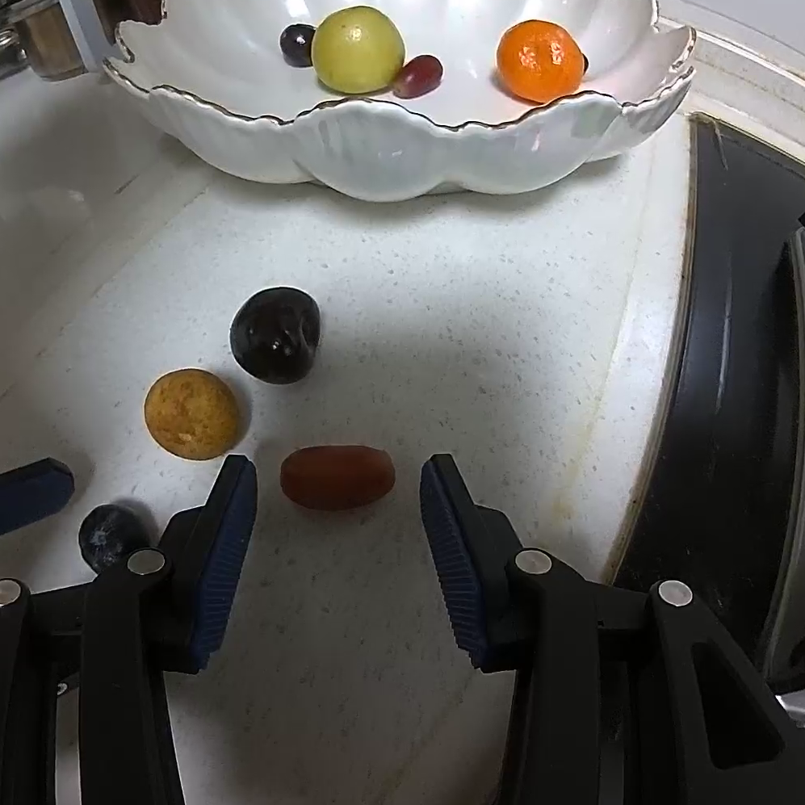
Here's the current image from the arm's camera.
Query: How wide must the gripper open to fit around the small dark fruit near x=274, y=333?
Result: 27 mm
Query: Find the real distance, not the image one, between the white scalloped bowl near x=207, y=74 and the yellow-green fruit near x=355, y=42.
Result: 89 mm
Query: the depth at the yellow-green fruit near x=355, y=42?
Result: 214 mm
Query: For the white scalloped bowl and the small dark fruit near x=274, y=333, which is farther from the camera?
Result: the white scalloped bowl
